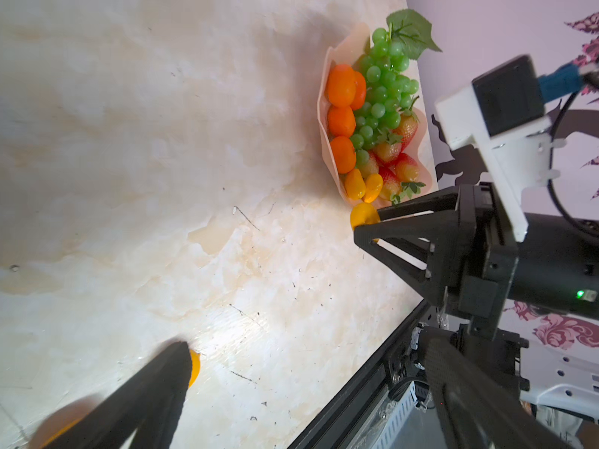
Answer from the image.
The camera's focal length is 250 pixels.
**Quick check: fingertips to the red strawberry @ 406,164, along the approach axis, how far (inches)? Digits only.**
11

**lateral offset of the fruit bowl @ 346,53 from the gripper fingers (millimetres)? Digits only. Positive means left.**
-50

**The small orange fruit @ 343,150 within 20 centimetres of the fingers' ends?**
no

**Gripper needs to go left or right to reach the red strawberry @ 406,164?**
right

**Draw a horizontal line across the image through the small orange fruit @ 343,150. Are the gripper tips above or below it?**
below

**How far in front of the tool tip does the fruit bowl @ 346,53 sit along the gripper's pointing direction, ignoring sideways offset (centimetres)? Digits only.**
29

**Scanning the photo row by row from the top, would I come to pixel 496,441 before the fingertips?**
no

